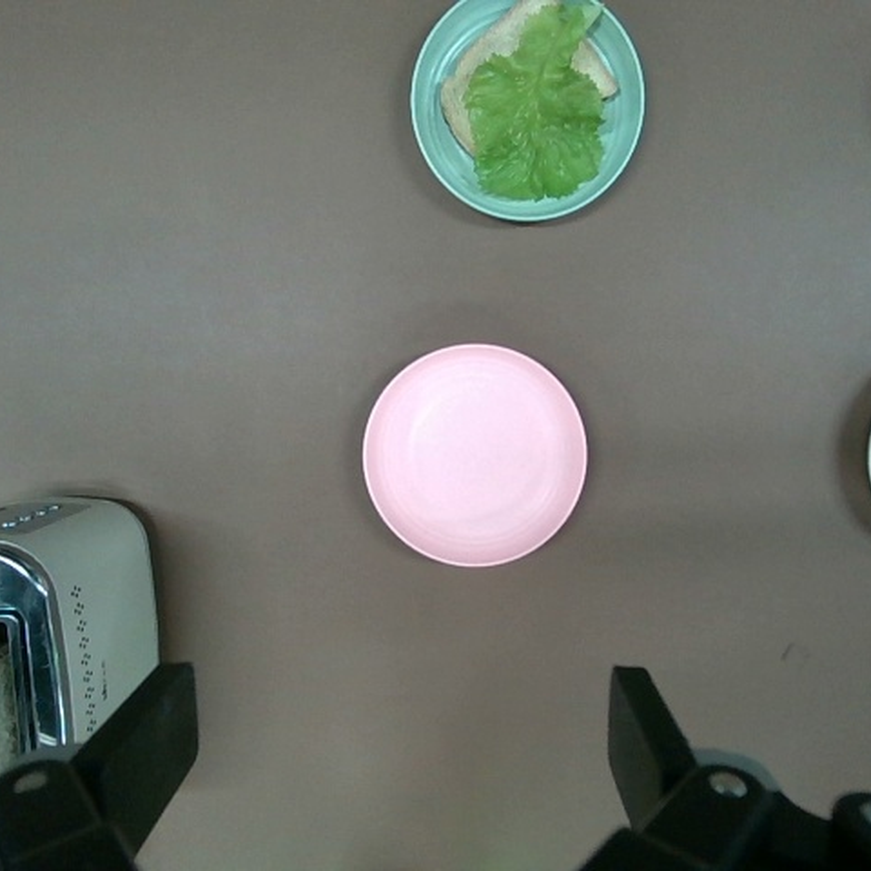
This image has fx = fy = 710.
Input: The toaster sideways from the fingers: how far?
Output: 0.278 meters to the left
